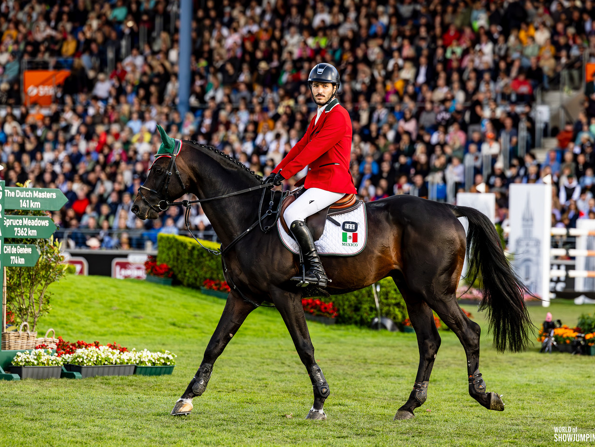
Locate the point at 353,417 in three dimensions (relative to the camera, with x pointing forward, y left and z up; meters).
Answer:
(12.23, -0.44, -1.53)

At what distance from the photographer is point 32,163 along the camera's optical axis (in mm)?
44775

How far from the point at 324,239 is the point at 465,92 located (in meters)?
27.0

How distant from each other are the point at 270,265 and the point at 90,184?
30519 mm

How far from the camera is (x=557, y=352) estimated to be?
20814 millimetres

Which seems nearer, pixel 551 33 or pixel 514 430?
pixel 514 430

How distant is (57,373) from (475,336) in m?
4.93

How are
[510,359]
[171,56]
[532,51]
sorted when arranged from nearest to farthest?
[510,359]
[532,51]
[171,56]

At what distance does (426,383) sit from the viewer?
12638 mm

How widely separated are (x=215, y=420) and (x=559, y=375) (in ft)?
20.0

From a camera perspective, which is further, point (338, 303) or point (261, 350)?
point (338, 303)

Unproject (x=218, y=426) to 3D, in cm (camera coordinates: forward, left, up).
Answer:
(1134, 58, -148)

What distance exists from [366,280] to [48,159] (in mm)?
32966

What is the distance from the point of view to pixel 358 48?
42.7 meters

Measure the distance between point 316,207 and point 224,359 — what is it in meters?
6.85

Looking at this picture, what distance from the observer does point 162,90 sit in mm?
46699

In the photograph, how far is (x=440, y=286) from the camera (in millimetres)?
12396

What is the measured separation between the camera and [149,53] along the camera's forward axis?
162ft

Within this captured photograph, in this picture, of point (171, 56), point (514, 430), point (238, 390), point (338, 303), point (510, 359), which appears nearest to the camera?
point (514, 430)

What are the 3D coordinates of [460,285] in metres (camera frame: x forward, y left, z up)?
(31.78, -3.36, -1.28)

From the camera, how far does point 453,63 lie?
130 ft

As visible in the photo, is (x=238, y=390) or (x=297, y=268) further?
(x=238, y=390)

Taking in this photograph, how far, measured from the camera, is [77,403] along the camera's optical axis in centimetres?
1264
